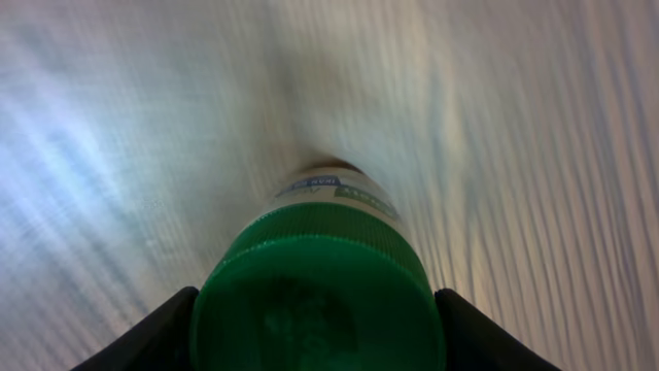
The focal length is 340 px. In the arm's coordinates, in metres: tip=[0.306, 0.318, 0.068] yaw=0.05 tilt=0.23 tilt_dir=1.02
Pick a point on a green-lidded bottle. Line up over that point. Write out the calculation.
Green-lidded bottle: pixel (314, 303)
Going straight down, the gripper lands at: (325, 306)
Gap right in the picture ≈ -0.004 m
Gap up in the picture ≈ 0.013 m
Picture right, in the arm's axes = (cos(yaw), sin(yaw)) = (cos(0.05), sin(0.05)) = (0.999, 0.050)
Picture up, in the arm's axes = (-sin(yaw), cos(yaw)) = (-0.050, 0.999)
Move = gap right × picture right + gap up × picture up = -0.004 × (0.999, 0.050) + 0.013 × (-0.050, 0.999) = (-0.005, 0.013) m
Target = tip + move = (0.306, 0.318) + (-0.005, 0.013) = (0.301, 0.331) m
Distance to move = √((-0.005)² + 0.013²) = 0.014 m
Lined up already (within 0.02 m)? 0.014 < 0.02, so yes
